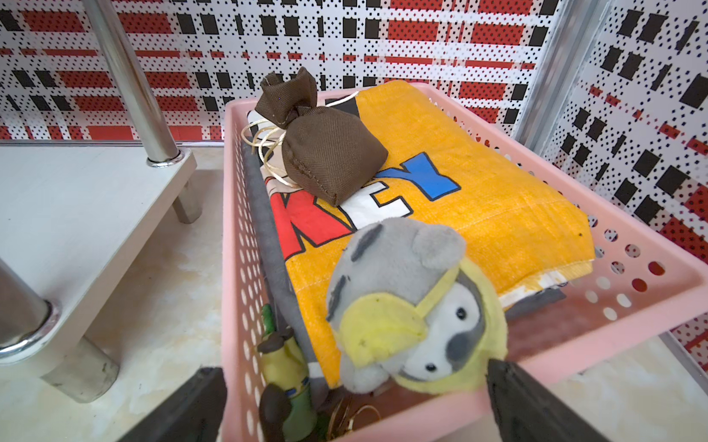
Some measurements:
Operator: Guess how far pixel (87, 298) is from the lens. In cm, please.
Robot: Around 15.9 cm
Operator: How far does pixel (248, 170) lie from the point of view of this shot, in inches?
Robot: Around 10.2 in
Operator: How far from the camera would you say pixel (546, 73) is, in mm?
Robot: Around 410 mm
